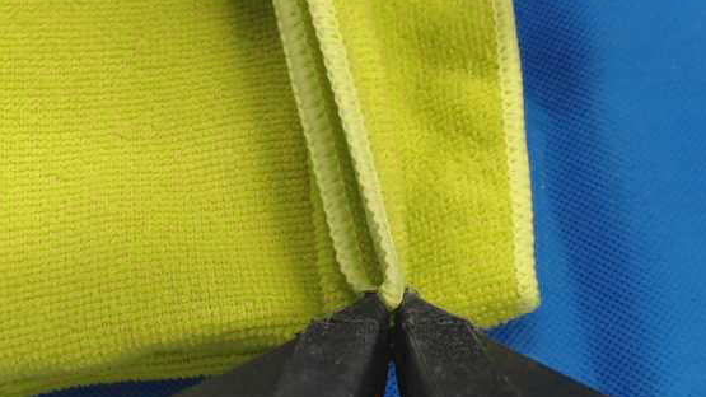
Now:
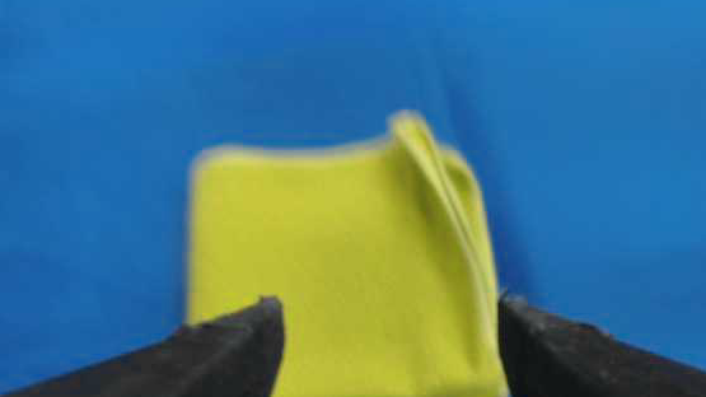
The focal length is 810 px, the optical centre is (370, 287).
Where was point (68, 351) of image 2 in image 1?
out of view
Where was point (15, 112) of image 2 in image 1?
out of view
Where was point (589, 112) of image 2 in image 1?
out of view
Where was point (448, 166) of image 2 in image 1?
out of view
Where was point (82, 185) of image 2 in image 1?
out of view
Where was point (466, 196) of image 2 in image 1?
out of view
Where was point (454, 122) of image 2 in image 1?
out of view
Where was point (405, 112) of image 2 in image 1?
out of view
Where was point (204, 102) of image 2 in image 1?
out of view
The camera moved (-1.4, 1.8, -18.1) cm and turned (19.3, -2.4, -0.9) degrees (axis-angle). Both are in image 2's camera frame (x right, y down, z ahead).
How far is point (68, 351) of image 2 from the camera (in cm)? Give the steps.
In image 1: out of view, so can't triangulate
Depth by eye ≈ 38.4 cm
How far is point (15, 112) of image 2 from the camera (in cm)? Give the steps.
In image 1: out of view, so can't triangulate
Depth by eye ≈ 46.7 cm
